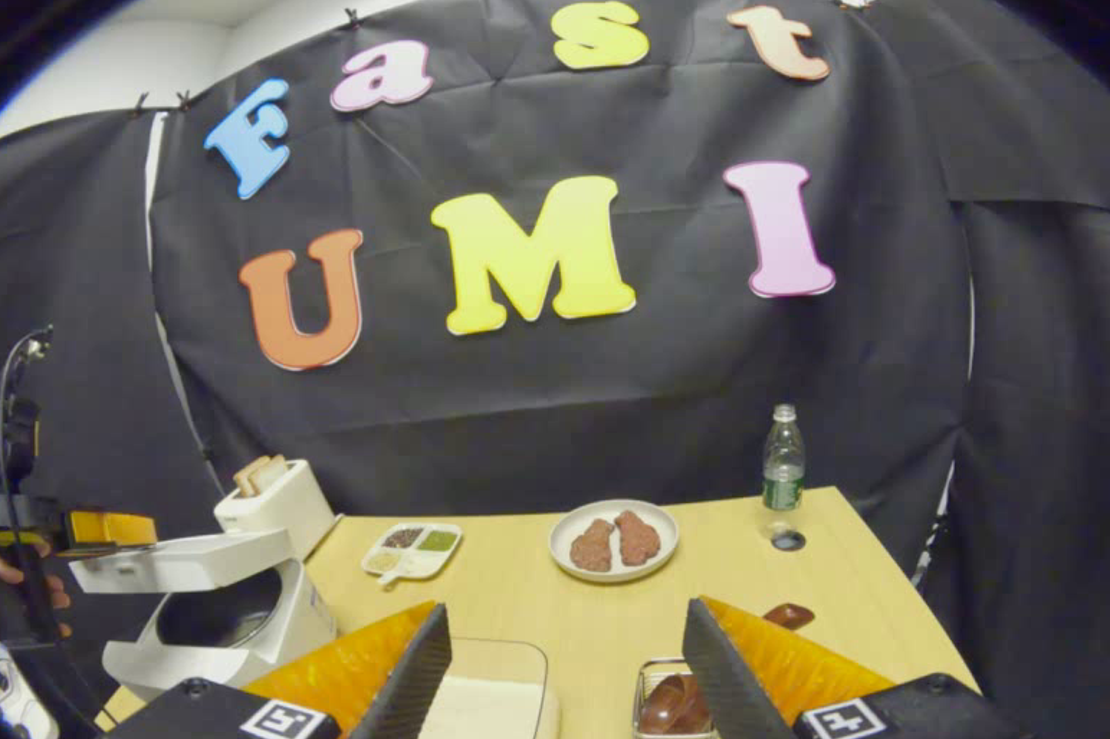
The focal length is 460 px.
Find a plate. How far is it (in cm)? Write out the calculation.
Location: (607, 509)
Edge pixels: (549, 541), (677, 541)
Size in pixels = 677 - 549 = 128 px
Physical size ≈ 20.5 cm
Distance from the camera = focal length * physical size / size in pixels = 460 * 20.5 / 128 = 73.7 cm
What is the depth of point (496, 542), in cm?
76.9
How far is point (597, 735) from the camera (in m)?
0.373
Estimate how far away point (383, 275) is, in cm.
82.4
